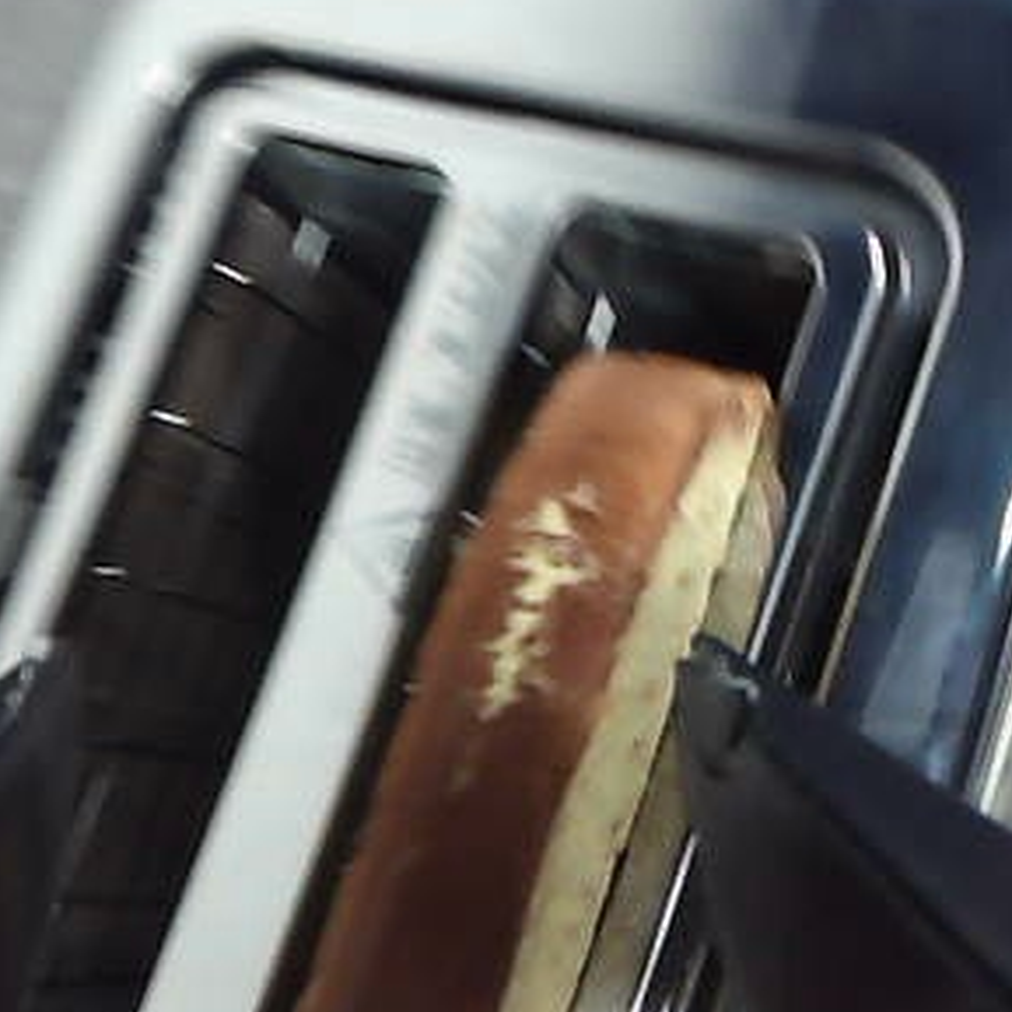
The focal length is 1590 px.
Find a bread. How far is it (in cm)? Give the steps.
Position in the image: (628, 502)
Endpoints: (390, 741), (621, 841)
Size in pixels = √((621 − 390)² + (841 − 741)²) = 252 px
True size ≈ 2.6 cm
Depth = focal length × true size / size in pixels = 1590 × 2.6 / 252 = 16.4 cm
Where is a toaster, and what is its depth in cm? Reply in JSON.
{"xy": [460, 106], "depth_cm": 22.9}
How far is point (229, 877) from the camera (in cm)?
21.1
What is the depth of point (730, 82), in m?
0.21
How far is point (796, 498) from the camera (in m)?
0.19
